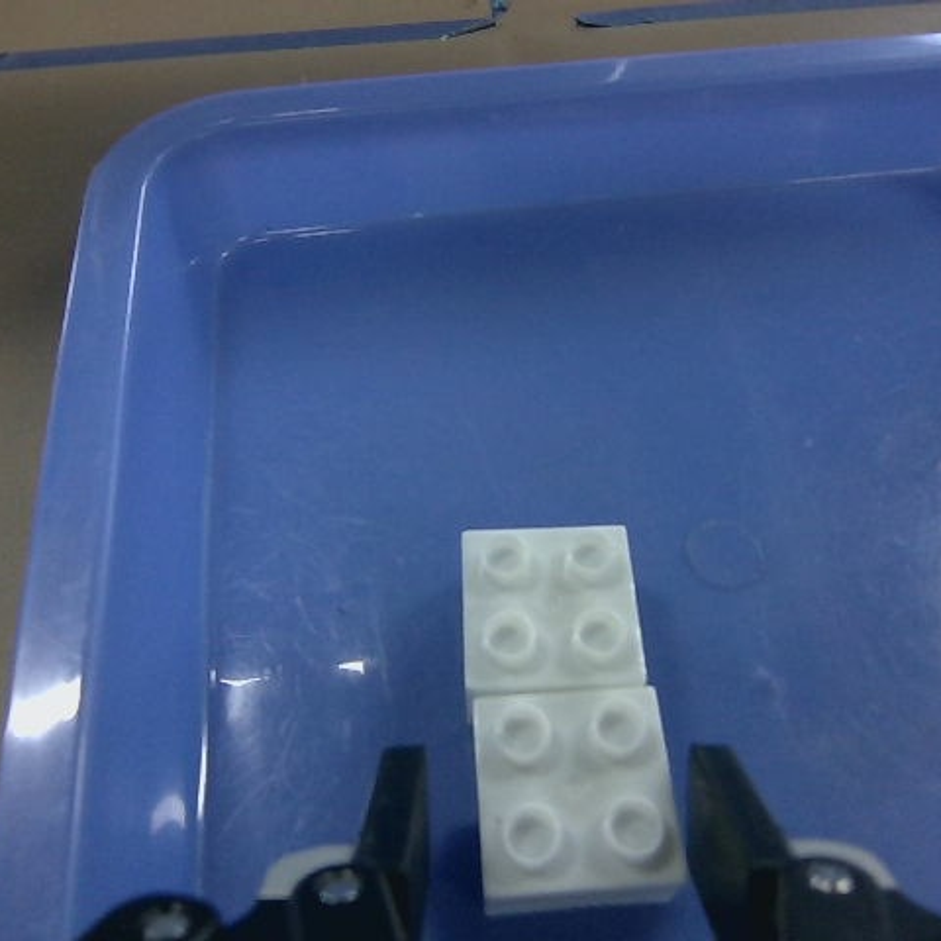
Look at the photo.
The along-axis distance from the fingertips to the blue tray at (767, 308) works out to 83 mm.
From where the picture was taken, the block at (575, 792) is about 148 mm away.
The left-right offset of the block at (575, 792) with respect to the end effector is 2 mm right.
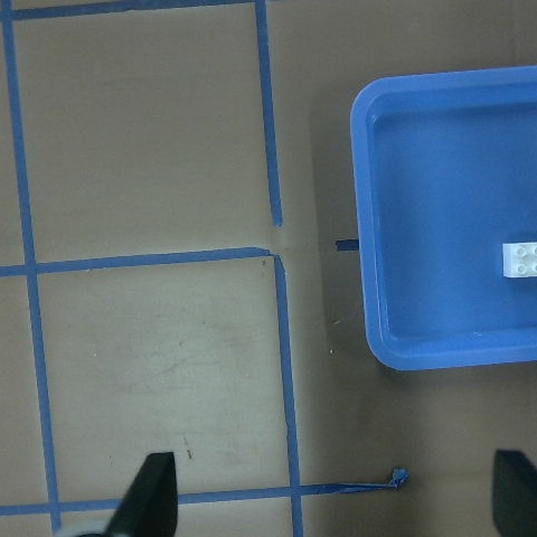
The along-axis distance from the fingertips to the blue tray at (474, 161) works out to 349 mm.
From where the picture was taken, the block at (524, 257) is about 481 mm away.
The left-right offset of the blue tray with respect to the end effector is 157 mm right.
